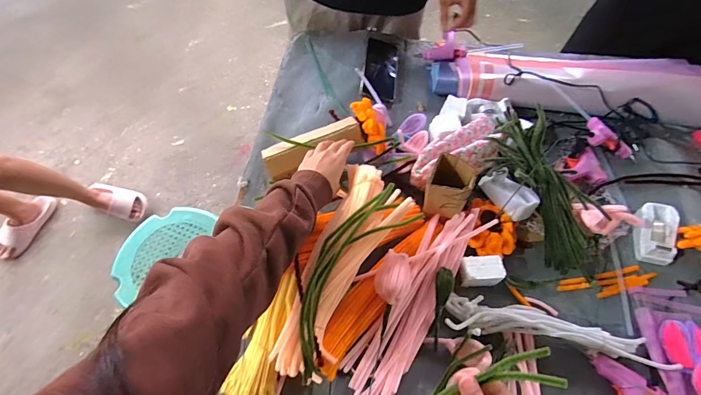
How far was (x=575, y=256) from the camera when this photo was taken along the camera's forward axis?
59.9 centimetres

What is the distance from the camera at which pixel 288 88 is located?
0.798 m

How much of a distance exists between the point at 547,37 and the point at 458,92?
1.401 m

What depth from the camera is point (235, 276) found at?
1.122 feet

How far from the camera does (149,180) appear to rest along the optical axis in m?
1.512

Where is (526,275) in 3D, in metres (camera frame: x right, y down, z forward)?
(0.302, 0.133, 0.618)

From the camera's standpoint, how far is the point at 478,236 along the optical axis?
610mm

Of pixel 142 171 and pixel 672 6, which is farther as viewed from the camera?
pixel 142 171

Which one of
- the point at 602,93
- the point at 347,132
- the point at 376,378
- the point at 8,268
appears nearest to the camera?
the point at 376,378

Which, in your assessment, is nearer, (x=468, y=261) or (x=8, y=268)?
(x=468, y=261)

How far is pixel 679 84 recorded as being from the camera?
70.9 cm

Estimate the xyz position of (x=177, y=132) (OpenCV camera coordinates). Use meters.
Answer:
(-0.774, -0.288, 1.608)

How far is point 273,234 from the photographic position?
40.1cm

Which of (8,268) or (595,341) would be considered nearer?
(595,341)

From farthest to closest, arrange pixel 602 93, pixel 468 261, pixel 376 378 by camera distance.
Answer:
pixel 602 93 → pixel 468 261 → pixel 376 378

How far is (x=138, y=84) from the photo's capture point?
1.737 metres

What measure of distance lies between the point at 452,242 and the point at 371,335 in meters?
0.200

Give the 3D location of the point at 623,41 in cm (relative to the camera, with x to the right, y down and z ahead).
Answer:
(64.1, -36.6, 84.6)

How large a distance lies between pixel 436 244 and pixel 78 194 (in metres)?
1.302

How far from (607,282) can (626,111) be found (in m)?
0.357

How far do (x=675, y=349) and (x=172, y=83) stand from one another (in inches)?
78.65

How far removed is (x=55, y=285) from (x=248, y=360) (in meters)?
1.254

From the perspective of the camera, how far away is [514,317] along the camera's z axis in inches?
21.39
